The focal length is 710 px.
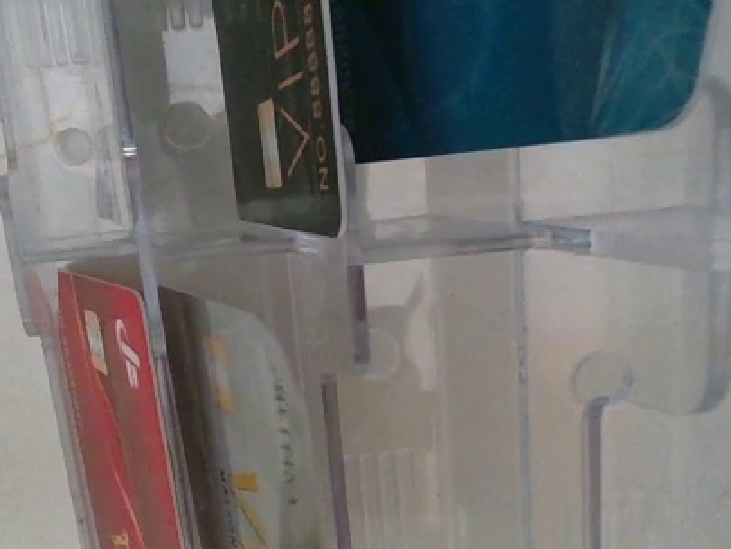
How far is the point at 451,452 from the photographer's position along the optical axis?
6.01 inches

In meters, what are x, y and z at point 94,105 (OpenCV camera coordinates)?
(-0.052, -0.033, 0.134)

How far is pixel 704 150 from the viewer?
0.511 feet

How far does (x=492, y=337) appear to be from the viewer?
152 mm

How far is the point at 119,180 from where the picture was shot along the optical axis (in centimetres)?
13.3

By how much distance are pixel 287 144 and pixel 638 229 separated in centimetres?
9.8

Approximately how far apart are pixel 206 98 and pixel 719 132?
0.105 m

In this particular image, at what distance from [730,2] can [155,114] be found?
4.56 inches

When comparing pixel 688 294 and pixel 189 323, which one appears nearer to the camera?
pixel 189 323

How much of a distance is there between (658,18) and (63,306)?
0.357ft

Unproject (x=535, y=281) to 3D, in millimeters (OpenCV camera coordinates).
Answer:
(35, 2, 152)

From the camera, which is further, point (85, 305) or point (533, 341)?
point (533, 341)

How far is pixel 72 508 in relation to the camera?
146mm

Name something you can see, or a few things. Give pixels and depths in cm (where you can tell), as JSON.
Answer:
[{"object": "clear tray", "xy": [519, 227]}, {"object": "red card", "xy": [116, 443], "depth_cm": 11.9}, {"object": "black card", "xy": [274, 81]}, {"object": "blue card", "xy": [519, 26]}, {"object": "pale card", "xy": [269, 443]}]

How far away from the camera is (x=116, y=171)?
13.3 cm

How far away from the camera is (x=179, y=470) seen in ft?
0.342

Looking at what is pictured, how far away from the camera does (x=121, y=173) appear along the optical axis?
0.133 metres

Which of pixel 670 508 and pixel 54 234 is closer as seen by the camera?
pixel 54 234
